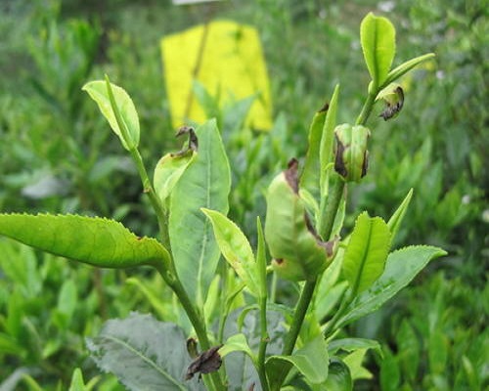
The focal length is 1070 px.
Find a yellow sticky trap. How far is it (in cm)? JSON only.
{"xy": [216, 70], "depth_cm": 200.6}
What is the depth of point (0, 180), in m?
2.188
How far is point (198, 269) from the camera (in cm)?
84.9
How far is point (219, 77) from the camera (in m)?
1.976
